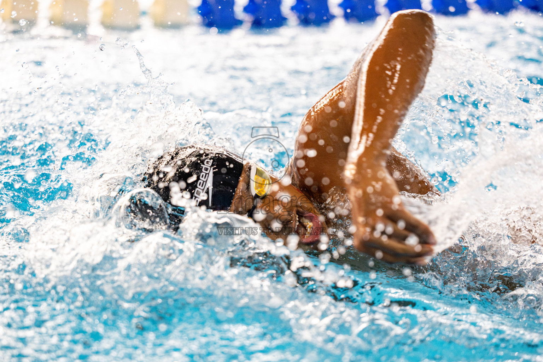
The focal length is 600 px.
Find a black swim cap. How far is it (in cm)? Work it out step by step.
Pixel: (197, 175)
Endpoints: (147, 171), (239, 177)
Apparent span = √((239 - 147)² + (177 - 171)²) = 92 px
Real span ≈ 14.0 cm
Distance from the camera = focal length × real span / apparent span = 600 × 14.0 / 92 = 91.3 cm
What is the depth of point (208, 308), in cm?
78.3
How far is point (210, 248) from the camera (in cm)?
85.9
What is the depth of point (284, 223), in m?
0.929
